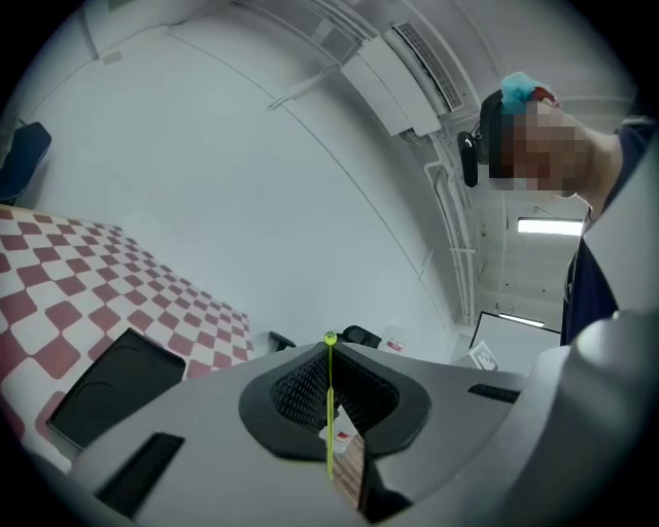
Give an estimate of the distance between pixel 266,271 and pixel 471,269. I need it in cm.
About 288.1 centimeters
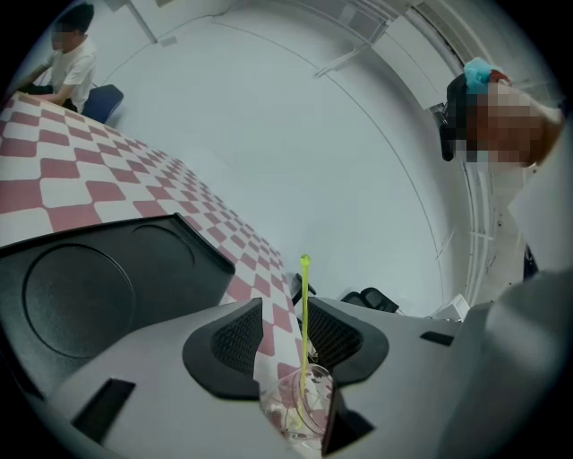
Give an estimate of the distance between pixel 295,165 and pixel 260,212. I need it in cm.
About 40.3 centimeters
